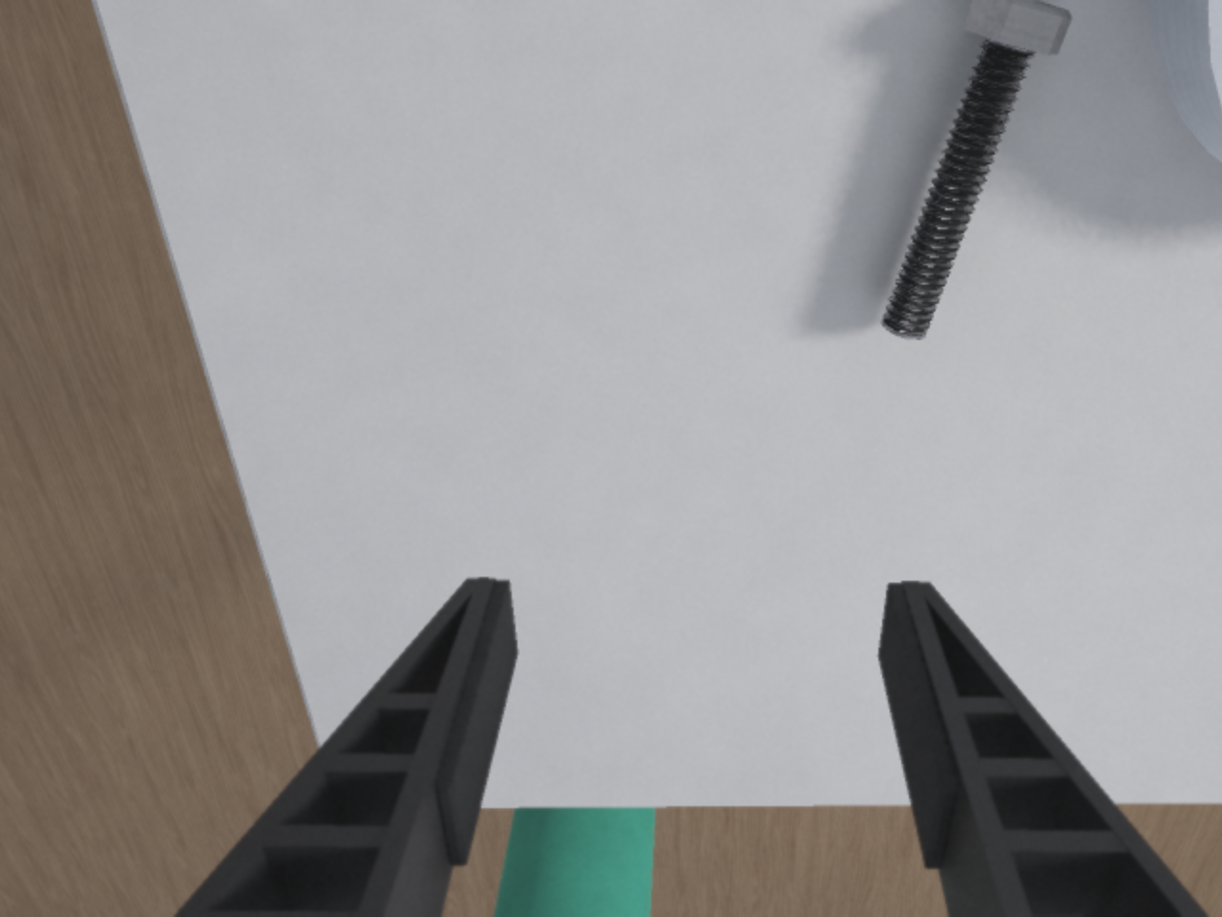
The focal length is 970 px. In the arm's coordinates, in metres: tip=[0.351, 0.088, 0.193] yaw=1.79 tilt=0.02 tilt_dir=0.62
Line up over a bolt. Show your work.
Bolt: pixel (970, 151)
Where the gripper would land: (698, 309)
Gap right in the image ≈ 0.049 m
Gap up in the image ≈ 0.036 m
Image right, in the arm's axes = (cos(yaw), sin(yaw)) = (cos(1.79), sin(1.79)) = (-0.217, 0.976)
Image up, in the arm's axes = (-sin(yaw), cos(yaw)) = (-0.976, -0.217)
Move = gap right · image right + gap up · image up = 0.049 · (-0.217, 0.976) + 0.036 · (-0.976, -0.217) = (-0.046, 0.040) m
New position = tip + move = (0.351, 0.088) + (-0.046, 0.040) = (0.305, 0.128) m
Length of the move = √((-0.046)² + 0.040²) = 0.061 m
Lined up before moving (within 0.02 m)? 0.061 ≥ 0.02, so no
